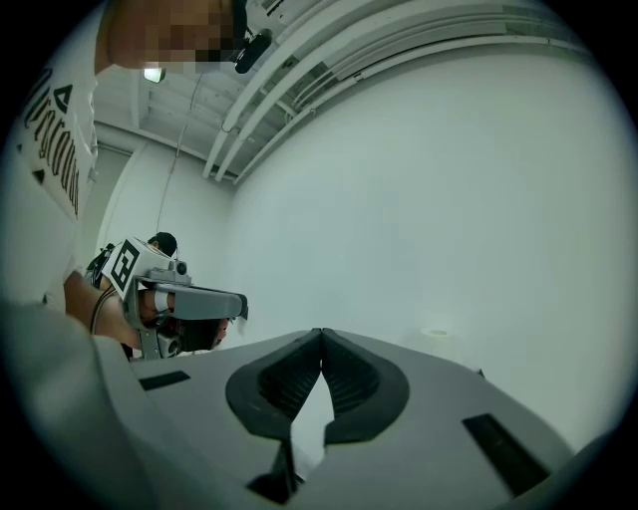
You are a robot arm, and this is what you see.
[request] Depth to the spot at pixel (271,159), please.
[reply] Approx. 1.283 m
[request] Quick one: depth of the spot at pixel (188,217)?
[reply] Approx. 1.506 m
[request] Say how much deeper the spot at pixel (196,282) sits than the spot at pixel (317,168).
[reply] Approx. 0.731 m
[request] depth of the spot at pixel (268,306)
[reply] Approx. 0.780 m
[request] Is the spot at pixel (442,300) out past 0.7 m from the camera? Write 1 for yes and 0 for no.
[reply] 0
